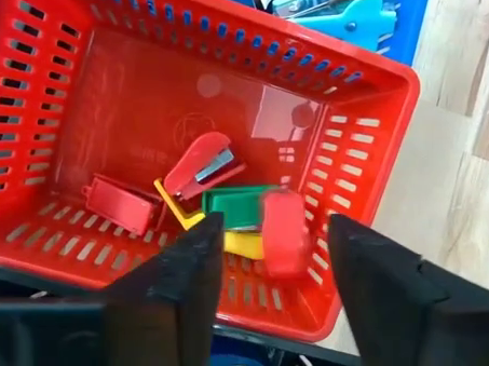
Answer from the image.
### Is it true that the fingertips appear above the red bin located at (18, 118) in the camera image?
No.

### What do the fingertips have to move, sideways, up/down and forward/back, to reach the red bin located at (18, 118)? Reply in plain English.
The fingertips need to go 0.103 m left, 0.029 m up and 0.043 m forward.

